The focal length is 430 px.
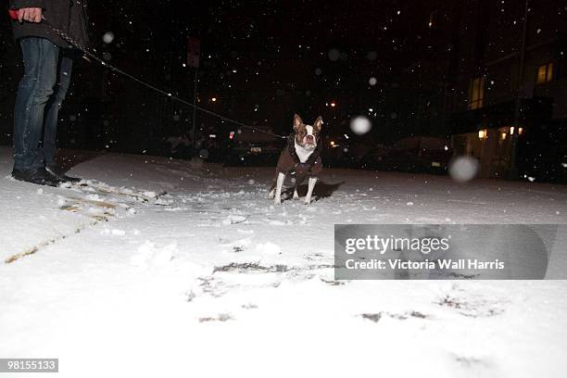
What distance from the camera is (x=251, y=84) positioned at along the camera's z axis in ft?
142

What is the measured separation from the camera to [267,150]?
64.4 feet

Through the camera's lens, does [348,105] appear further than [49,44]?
Yes

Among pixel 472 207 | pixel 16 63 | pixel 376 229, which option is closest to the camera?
pixel 376 229

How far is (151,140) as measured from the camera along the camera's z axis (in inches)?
931

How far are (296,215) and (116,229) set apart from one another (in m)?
2.03

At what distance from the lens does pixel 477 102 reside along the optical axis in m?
29.6

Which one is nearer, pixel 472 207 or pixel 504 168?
pixel 472 207

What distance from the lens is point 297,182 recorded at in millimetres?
6438

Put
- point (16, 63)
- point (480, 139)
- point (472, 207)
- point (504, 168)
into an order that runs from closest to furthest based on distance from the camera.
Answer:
point (472, 207) → point (16, 63) → point (504, 168) → point (480, 139)

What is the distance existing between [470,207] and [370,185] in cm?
381

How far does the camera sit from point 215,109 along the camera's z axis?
133ft

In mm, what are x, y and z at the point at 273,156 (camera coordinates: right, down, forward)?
(-455, -1537, 20156)

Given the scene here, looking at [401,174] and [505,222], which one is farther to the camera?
[401,174]

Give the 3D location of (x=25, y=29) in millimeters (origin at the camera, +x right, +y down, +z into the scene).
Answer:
(-2494, -1545, 4168)

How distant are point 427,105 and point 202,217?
3435 cm

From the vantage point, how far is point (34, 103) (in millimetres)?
4293

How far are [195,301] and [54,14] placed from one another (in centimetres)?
377

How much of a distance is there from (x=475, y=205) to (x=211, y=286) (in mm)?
5172

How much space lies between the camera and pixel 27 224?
3.06 m

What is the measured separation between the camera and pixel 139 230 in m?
3.67

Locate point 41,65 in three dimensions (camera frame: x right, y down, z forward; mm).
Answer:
(-2407, -1229, 4285)

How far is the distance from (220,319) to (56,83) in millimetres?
4066
